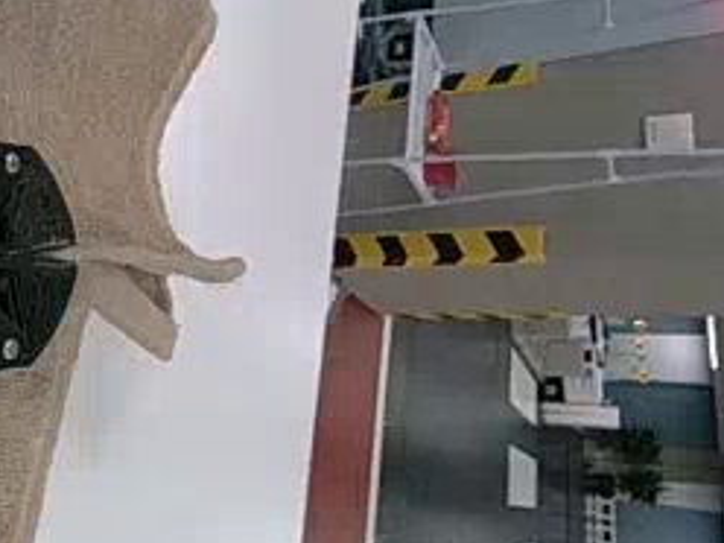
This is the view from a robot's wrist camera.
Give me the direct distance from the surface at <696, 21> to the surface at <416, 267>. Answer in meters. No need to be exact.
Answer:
Around 1.17 m, point to point.
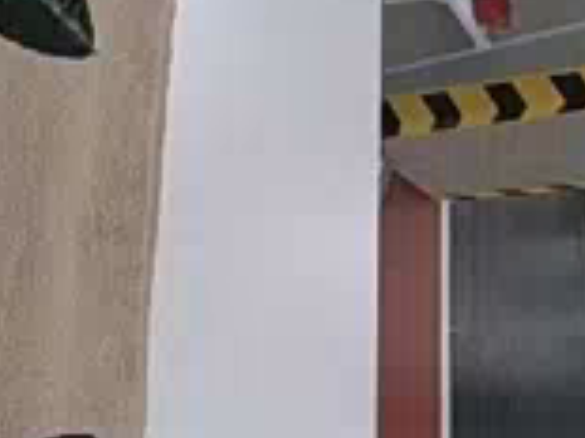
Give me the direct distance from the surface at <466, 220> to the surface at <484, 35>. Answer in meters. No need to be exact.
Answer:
Around 1.59 m, point to point.
